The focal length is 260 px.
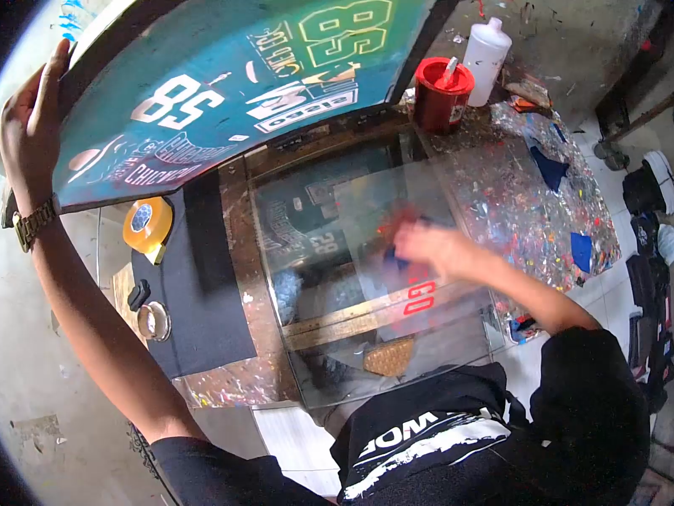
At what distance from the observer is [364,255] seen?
1.524ft

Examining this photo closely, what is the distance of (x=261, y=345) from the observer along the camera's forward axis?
48.0 centimetres

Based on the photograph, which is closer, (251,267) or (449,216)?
(449,216)

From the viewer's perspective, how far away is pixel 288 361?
0.47 m

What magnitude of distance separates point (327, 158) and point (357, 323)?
1.273 ft

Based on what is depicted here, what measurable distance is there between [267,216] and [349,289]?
37.6 centimetres

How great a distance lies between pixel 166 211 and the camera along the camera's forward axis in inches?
21.72

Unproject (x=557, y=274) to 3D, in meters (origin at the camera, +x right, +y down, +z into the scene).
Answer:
(0.444, 0.042, 0.384)

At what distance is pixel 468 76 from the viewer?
356 millimetres

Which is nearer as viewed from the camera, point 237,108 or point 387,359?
point 237,108

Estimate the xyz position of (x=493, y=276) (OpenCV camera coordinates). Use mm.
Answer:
(249, 38, 361)

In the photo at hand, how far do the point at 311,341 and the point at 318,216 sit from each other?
1.244 ft

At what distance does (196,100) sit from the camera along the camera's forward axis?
20.8cm

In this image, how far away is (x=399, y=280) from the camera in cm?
45.3

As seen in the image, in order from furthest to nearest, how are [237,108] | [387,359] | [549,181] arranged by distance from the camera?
1. [387,359]
2. [549,181]
3. [237,108]

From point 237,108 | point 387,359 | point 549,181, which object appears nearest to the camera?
point 237,108

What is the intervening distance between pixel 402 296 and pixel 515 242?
0.823 ft

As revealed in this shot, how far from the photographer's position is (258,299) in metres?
0.50

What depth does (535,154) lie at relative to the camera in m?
0.43

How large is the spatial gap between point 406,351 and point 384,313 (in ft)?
0.71

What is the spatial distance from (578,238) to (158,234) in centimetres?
97.6

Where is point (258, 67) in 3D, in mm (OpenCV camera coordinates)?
(-81, -182, 200)
